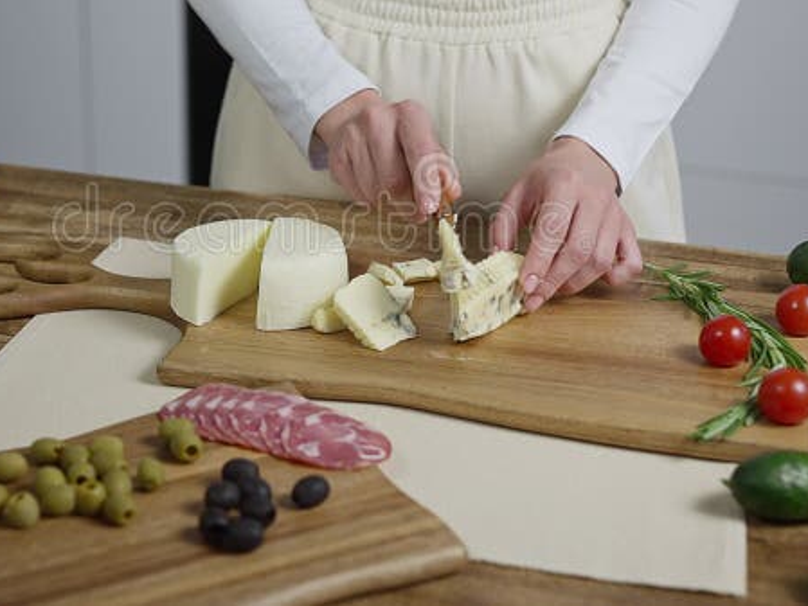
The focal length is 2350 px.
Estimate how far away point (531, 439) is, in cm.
146.5
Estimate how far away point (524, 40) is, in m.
1.80
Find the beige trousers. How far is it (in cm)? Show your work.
Location: (456, 76)
Endpoints: (236, 69), (672, 137)
Apparent size = sqrt((672 - 236)^2 + (137 - 69)^2) = 441 px
Real size ≈ 34.0 cm
Distance = focal length * real size / apparent size = 2350 * 34.0 / 441 = 181.2 cm
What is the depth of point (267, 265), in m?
1.57
